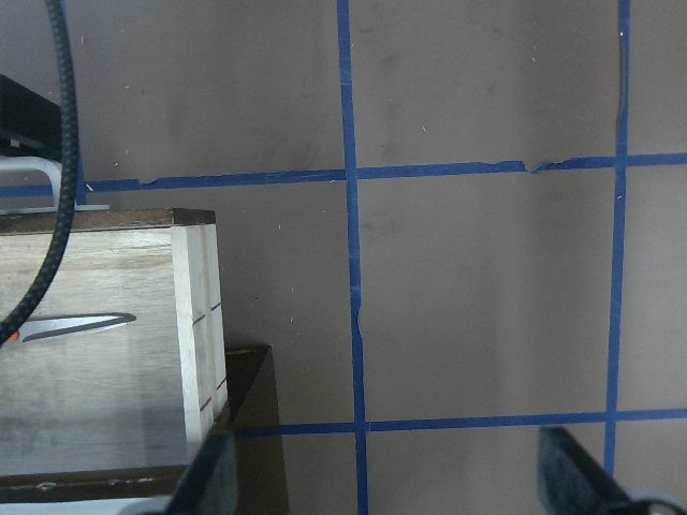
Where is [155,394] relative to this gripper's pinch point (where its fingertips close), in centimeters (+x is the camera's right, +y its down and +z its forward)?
(-14.0, 3.3, 17.6)

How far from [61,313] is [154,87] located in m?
0.210

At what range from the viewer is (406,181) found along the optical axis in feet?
1.441

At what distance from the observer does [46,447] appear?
0.340 meters

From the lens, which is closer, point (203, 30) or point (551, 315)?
point (203, 30)

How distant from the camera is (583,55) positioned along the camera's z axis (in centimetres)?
42.1

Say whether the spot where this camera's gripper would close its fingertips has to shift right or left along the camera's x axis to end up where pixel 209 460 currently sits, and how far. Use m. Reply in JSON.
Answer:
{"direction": "left", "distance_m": 0.046}

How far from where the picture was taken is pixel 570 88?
42.6 cm

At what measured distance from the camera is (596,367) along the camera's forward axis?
1.519 feet

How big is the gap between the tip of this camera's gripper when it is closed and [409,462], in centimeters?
35.1

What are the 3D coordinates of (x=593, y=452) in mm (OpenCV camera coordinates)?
(238, 185, 476)

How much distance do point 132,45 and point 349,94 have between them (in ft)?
0.622

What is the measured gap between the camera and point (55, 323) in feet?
1.090

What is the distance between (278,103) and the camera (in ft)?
1.410

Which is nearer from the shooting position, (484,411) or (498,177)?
(498,177)

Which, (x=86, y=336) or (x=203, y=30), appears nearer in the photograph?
(x=86, y=336)

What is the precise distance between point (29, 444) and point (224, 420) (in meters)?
0.139

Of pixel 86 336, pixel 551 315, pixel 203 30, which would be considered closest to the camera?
pixel 86 336

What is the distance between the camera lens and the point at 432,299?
17.91 inches

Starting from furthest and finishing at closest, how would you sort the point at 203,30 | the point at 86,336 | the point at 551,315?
the point at 551,315
the point at 203,30
the point at 86,336

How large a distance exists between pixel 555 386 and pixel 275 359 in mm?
263

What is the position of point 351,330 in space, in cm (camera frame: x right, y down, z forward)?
(0.6, 6.6, 46.0)

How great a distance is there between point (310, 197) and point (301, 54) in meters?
0.122

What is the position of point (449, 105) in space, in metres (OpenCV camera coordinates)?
(0.090, -0.133, 0.429)

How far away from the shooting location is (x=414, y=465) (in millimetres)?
480

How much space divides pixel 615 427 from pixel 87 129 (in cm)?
55.6

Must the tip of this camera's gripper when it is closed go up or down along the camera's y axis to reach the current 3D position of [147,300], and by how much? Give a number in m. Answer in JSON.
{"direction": "up", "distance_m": 0.030}
